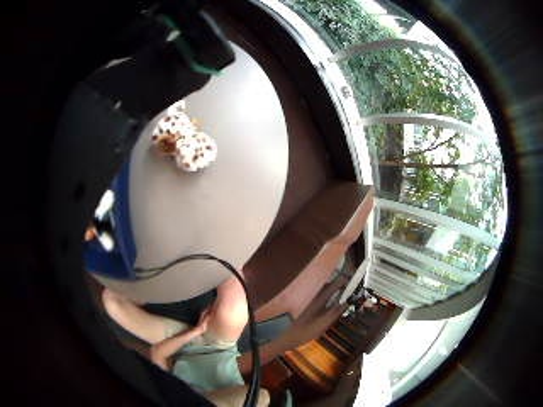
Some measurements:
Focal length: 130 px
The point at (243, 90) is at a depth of 0.30m.
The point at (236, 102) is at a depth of 0.30m.
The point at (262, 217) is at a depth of 0.43m.
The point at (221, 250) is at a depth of 0.37m.
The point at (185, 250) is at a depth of 0.30m.
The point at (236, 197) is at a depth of 0.36m.
